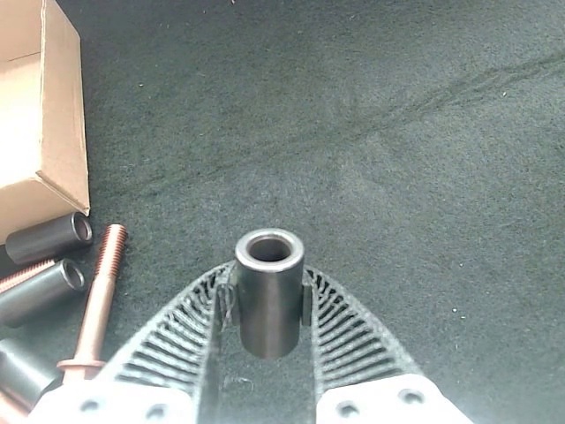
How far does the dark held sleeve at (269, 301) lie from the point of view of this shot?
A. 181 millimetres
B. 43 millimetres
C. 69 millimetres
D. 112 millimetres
D
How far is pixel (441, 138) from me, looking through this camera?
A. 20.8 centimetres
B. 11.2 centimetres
A
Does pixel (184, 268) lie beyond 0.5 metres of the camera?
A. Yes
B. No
B
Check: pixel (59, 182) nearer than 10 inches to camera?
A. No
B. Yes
B
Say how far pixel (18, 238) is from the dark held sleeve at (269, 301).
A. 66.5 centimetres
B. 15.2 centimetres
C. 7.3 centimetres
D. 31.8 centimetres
B
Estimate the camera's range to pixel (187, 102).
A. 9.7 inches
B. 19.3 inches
A
